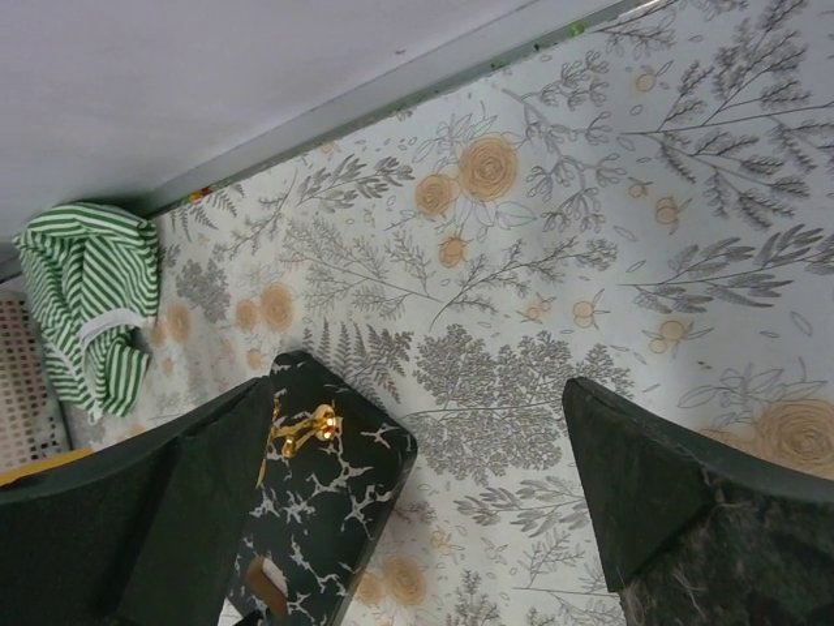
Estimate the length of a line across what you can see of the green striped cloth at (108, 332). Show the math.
Real size ≈ 22.6 cm
Endpoints: (77, 204), (127, 411)
Apparent size = √((127 - 77)² + (411 - 204)²) = 213 px
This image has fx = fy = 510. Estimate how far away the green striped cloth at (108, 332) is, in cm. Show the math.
Distance = focal length · real size / apparent size = 510 · 22.6 / 213 = 54.1 cm
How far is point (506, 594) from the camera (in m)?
0.34
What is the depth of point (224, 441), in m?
0.11
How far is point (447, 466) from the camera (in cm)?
35.2
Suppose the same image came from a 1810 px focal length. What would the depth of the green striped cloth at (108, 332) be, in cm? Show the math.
Distance = focal length · real size / apparent size = 1810 · 22.6 / 213 = 192.0 cm
